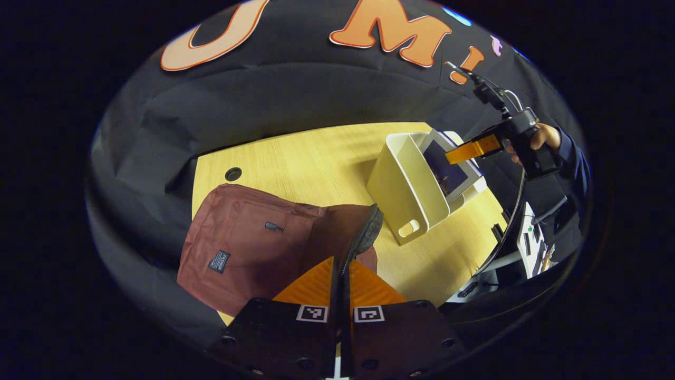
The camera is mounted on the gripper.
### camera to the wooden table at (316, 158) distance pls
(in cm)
47.2

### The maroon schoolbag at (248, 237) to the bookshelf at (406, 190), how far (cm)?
30.3

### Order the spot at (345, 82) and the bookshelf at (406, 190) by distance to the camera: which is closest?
bookshelf at (406, 190)

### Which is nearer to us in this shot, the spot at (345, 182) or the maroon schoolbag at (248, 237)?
maroon schoolbag at (248, 237)

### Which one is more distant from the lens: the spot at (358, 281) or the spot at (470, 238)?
spot at (470, 238)

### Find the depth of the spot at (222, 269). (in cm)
21.9

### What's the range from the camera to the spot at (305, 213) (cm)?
32.4

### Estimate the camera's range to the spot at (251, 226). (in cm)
28.2

